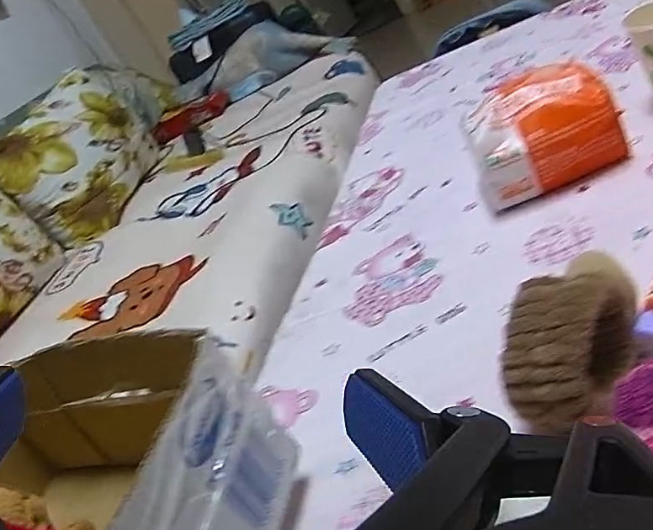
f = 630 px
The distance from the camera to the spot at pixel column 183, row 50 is 174.6 cm.
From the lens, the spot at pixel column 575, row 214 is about 36.3 cm away.
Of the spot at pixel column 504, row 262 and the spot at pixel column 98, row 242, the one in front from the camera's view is the spot at pixel column 504, row 262.
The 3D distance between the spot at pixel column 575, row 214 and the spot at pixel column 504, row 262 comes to 5.5 cm.
